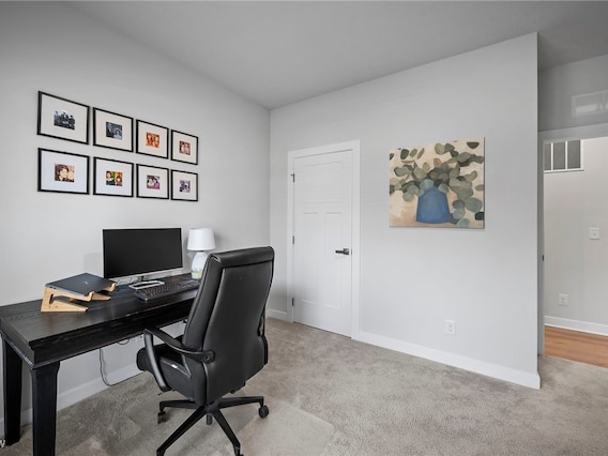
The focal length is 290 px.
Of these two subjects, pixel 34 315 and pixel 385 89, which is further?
pixel 385 89

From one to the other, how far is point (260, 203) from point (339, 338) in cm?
183

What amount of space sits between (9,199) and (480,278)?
3.41 meters

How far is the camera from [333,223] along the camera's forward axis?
3.30 metres

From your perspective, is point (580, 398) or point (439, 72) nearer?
point (580, 398)

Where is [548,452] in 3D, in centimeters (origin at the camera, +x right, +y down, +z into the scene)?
(133, 122, 164)

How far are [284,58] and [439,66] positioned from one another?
1409 mm

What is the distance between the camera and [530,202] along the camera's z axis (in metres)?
2.33

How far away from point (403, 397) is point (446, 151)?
2.04 metres

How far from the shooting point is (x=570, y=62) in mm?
2661

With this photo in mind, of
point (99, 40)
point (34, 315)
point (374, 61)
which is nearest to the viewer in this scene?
point (34, 315)

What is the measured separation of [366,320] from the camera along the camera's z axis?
3.07 meters

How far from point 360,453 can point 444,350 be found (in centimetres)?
146

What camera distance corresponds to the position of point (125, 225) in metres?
2.18

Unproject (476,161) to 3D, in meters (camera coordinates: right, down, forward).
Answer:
(1.44, -0.56, 2.50)

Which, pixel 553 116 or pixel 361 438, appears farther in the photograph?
pixel 553 116

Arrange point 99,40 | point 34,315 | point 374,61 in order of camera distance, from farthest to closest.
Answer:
point 374,61
point 99,40
point 34,315

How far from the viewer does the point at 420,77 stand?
277 cm

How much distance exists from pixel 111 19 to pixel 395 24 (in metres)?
2.07

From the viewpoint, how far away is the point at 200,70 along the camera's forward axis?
8.96 feet

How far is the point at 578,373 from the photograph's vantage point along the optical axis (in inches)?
98.5

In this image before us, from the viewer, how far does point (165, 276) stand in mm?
2440

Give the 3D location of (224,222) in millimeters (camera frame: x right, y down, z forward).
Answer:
(-873, -65, 3090)
